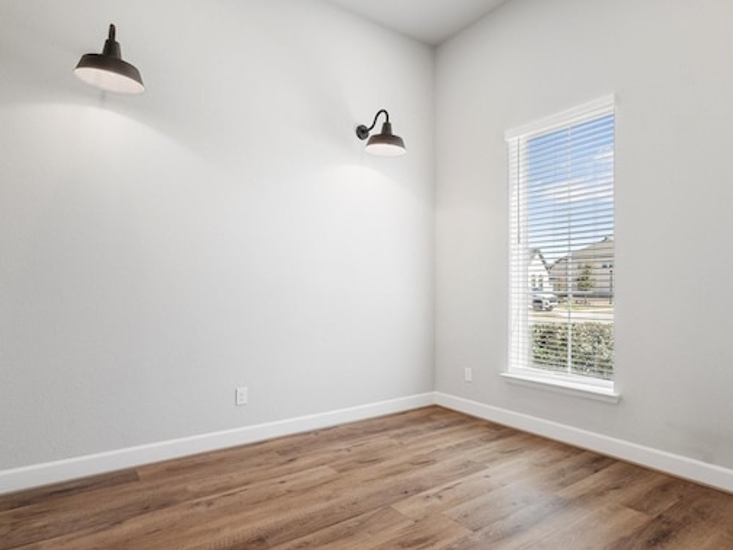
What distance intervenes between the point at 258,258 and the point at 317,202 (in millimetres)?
645

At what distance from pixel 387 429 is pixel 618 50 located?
2.99 meters

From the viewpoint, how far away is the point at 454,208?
3.94 meters

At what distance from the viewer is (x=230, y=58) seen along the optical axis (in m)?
3.05

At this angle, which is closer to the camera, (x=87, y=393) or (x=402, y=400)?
(x=87, y=393)

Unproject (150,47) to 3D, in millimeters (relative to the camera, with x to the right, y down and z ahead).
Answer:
(-1316, -1388, 2773)

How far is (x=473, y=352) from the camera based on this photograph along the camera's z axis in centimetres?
373

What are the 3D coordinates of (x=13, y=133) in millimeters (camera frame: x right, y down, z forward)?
(-1843, -741, 2383)

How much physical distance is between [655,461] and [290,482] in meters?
2.09

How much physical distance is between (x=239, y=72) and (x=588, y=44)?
2345 millimetres

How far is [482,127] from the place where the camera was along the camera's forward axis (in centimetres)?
369

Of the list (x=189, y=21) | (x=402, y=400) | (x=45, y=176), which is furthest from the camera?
(x=402, y=400)

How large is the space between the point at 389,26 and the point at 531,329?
279 centimetres

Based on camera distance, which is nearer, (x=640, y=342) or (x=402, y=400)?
(x=640, y=342)

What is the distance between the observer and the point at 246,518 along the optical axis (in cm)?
205

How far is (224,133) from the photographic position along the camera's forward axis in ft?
9.91

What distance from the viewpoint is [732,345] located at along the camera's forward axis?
7.41 feet

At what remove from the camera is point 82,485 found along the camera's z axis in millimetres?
2410

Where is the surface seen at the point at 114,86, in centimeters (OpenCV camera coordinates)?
(-130, -97, 234)

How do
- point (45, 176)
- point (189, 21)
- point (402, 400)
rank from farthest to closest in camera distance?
point (402, 400)
point (189, 21)
point (45, 176)

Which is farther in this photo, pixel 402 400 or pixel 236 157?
pixel 402 400

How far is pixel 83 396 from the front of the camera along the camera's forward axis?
2.52m

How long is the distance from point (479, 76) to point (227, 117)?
6.85ft
